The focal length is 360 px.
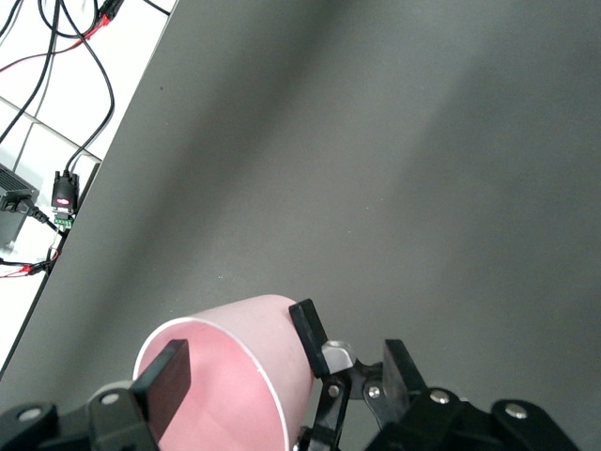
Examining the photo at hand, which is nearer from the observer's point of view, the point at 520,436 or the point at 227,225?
the point at 520,436

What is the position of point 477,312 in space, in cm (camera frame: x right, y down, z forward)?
(25.2, 12.3, 52.2)

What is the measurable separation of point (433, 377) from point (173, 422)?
0.474 m

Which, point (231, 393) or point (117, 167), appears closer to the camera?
point (231, 393)

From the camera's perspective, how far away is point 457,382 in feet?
1.789

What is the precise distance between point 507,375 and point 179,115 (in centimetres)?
61.4

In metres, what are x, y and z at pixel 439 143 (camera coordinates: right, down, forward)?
(0.182, -0.112, 0.485)

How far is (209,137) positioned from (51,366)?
498 millimetres

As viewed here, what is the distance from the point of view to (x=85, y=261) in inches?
23.10

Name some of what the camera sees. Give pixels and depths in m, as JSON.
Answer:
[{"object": "pink cup", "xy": [236, 377], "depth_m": 0.198}]

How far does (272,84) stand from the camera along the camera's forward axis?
49.9 centimetres

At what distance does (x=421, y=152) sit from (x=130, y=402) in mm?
464

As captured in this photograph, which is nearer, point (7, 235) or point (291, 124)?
point (291, 124)

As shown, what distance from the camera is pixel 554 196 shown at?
1.573 ft

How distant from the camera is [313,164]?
51.2 centimetres

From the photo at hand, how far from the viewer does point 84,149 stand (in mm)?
561

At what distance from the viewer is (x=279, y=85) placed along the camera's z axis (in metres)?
0.498

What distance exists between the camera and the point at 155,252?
1.863 feet
